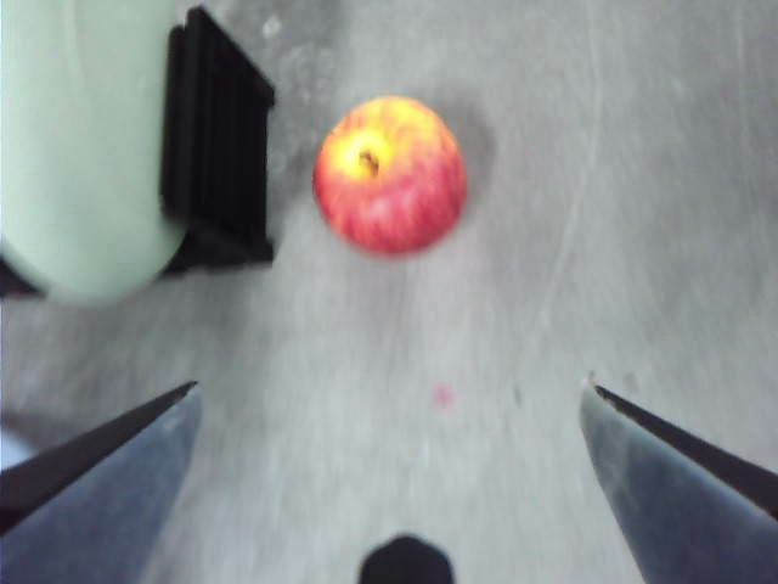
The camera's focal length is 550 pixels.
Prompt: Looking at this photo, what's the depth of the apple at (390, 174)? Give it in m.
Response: 0.250m

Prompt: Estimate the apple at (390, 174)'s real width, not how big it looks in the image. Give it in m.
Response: 0.072m

